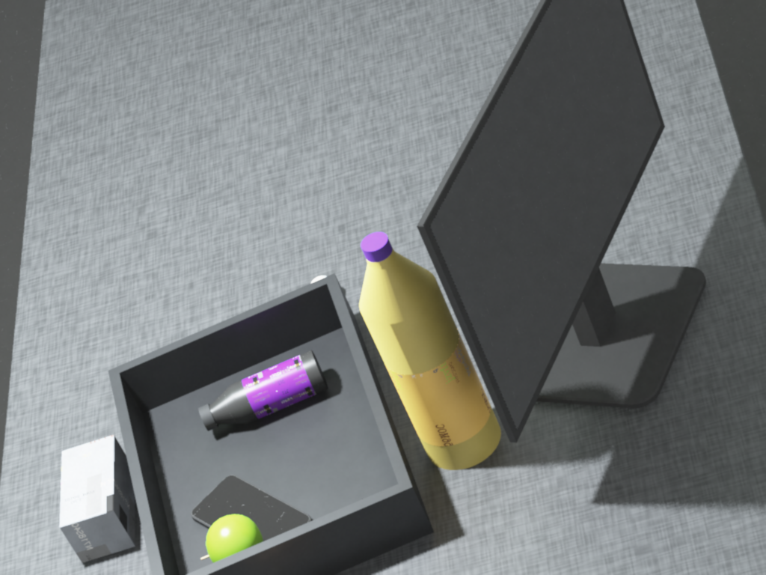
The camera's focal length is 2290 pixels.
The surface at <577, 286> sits 2.54 meters from the camera.
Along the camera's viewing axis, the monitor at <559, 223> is 2.49 meters out.
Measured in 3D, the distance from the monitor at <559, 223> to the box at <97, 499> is 0.62 meters.
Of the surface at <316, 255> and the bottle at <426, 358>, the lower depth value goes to the bottle at <426, 358>.
